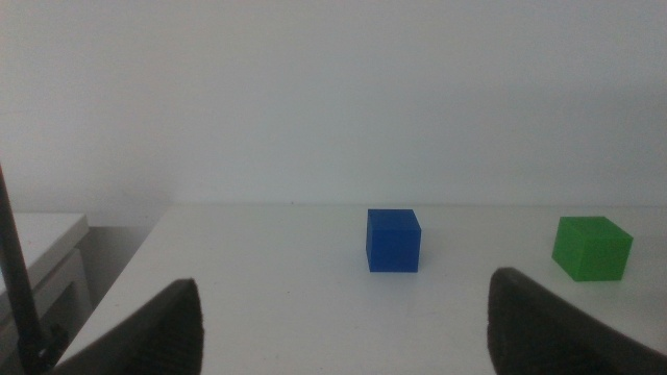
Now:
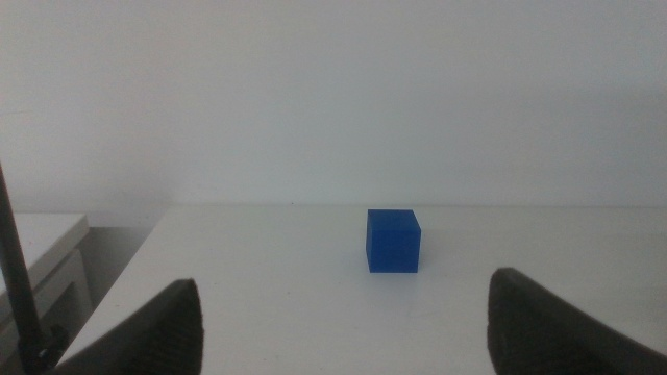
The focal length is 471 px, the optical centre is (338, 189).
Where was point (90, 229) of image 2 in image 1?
[89, 229]
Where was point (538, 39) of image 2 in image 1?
[538, 38]
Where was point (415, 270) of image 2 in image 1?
[415, 269]
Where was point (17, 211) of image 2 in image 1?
[16, 211]
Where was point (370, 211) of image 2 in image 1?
[370, 211]
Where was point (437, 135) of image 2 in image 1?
[437, 135]
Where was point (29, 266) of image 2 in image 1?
[29, 265]
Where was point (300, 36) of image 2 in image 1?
[300, 36]
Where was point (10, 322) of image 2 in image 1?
[10, 321]
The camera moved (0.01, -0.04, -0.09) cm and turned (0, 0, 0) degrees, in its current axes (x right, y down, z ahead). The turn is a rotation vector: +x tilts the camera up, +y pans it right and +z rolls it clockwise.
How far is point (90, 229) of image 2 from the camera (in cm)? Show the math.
Same point in image 1: (89, 229)
Lens distortion: small
Without the rotation = (89, 229) rotated by (0, 0, 0) degrees = (89, 229)
Shift in x = 89 - 90 = -1 px, too small to triangulate
Depth ≈ 67.9 cm
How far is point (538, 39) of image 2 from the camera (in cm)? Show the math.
Same point in image 1: (538, 38)
Lens distortion: small
Without the rotation = (538, 38) rotated by (0, 0, 0) degrees = (538, 38)
Shift in y = 38 - 39 = -1 px, too small to triangulate
Depth ≈ 57.6 cm
